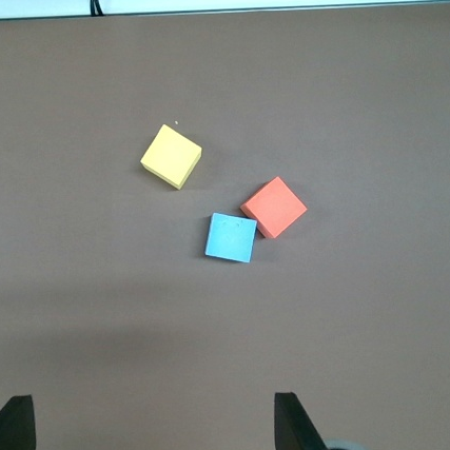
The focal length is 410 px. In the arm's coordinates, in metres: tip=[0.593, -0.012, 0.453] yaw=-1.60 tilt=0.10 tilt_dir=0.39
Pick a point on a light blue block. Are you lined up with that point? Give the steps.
Light blue block: pixel (232, 234)
Spot straight below the gripper: (184, 284)
Offset right in the image: about 0.067 m
Offset up in the image: about 0.074 m
Image right, in the arm's axes = (cos(yaw), sin(yaw)) = (cos(-1.60), sin(-1.60)) = (-0.029, -1.000)
Image up, in the arm's axes = (-sin(yaw), cos(yaw)) = (1.000, -0.029)
Move = offset right * image right + offset up * image up = 0.067 * (-0.029, -1.000) + 0.074 * (1.000, -0.029) = (0.072, -0.069) m
Target = tip + move = (0.593, -0.012) + (0.072, -0.069) = (0.665, -0.081) m
Length of the move = sqrt(0.072^2 + (-0.069)^2) = 0.100 m
Lined up (within 0.02 m)? 0.100 >= 0.02, so no
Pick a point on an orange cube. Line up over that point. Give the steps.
Orange cube: pixel (274, 206)
Spot straight below the gripper: (184, 284)
Offset right in the image: about 0.125 m
Offset up in the image: about 0.113 m
Image right, in the arm's axes = (cos(yaw), sin(yaw)) = (cos(-1.60), sin(-1.60)) = (-0.029, -1.000)
Image up, in the arm's axes = (-sin(yaw), cos(yaw)) = (1.000, -0.029)
Move = offset right * image right + offset up * image up = 0.125 * (-0.029, -1.000) + 0.113 * (1.000, -0.029) = (0.109, -0.128) m
Target = tip + move = (0.593, -0.012) + (0.109, -0.128) = (0.702, -0.140) m
Length of the move = sqrt(0.109^2 + (-0.128)^2) = 0.168 m
Already lined up (within 0.02 m)? 0.168 >= 0.02, so no
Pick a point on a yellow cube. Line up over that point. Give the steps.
Yellow cube: pixel (171, 158)
Spot straight below the gripper: (184, 284)
Offset right in the image: about -0.015 m
Offset up in the image: about 0.178 m
Image right, in the arm's axes = (cos(yaw), sin(yaw)) = (cos(-1.60), sin(-1.60)) = (-0.029, -1.000)
Image up, in the arm's axes = (-sin(yaw), cos(yaw)) = (1.000, -0.029)
Move = offset right * image right + offset up * image up = -0.015 * (-0.029, -1.000) + 0.178 * (1.000, -0.029) = (0.178, 0.010) m
Target = tip + move = (0.593, -0.012) + (0.178, 0.010) = (0.771, -0.002) m
Length of the move = sqrt(0.178^2 + 0.010^2) = 0.178 m
Already lined up (within 0.02 m)? 0.178 >= 0.02, so no
